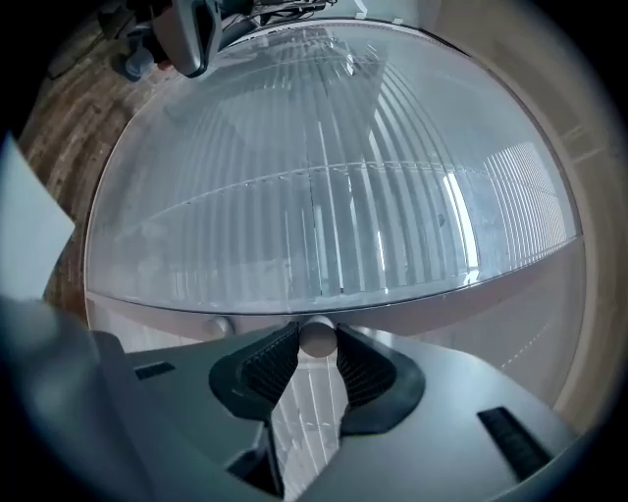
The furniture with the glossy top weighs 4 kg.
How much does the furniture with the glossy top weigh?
The furniture with the glossy top weighs 4 kg.
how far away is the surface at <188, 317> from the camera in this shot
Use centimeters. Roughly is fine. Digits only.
13
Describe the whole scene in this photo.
A gripper with dark ridged fingertips is at a round knob on the front of a pale piece of furniture. The furniture has a wide, glossy top with bright striped reflections. Brown wood-look flooring shows on the left, and some dark equipment and cables are at the top.
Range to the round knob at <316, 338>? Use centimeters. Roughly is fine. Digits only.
11
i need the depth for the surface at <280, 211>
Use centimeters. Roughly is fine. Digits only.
14
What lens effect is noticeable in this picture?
Strong fisheye distortion with dark corners
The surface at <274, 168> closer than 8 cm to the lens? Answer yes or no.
no
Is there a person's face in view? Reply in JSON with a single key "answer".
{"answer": "no"}
